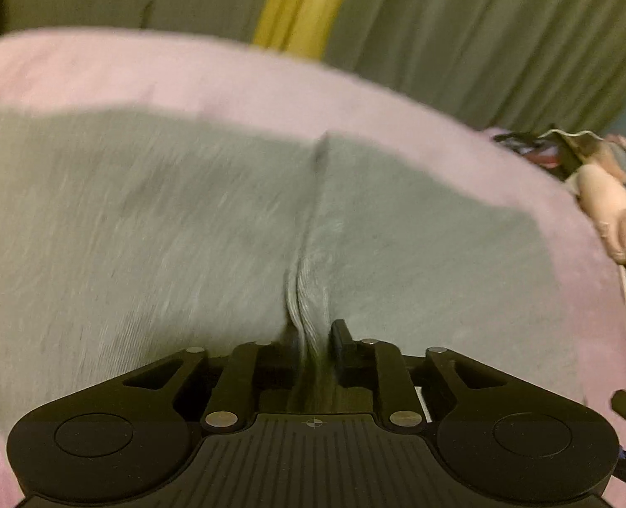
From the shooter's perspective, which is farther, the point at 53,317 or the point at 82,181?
the point at 82,181

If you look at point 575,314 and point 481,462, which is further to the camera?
point 575,314

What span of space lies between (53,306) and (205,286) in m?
0.095

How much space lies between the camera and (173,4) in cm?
77.8

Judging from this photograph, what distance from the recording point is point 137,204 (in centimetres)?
17.7

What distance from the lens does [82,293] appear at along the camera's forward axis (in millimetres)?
140

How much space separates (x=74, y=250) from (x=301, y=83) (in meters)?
0.312

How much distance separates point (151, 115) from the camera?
0.191 m

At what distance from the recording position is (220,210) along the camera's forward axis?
19.3 cm

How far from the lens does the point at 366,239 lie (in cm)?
19.2

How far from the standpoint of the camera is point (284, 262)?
19.0 cm

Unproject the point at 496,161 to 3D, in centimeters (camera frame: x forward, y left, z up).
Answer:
(44.3, -30.6, 15.4)

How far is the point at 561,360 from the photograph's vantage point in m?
0.203

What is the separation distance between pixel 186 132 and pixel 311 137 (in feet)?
0.423

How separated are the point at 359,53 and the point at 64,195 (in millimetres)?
1133

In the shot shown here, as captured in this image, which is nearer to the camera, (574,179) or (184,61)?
(184,61)

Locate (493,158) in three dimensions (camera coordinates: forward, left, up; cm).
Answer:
(44.4, -30.1, 15.9)

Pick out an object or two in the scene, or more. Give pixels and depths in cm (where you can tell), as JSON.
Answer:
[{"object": "pink plush toy", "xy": [605, 203]}, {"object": "pink blanket", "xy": [187, 69], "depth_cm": 28.8}]
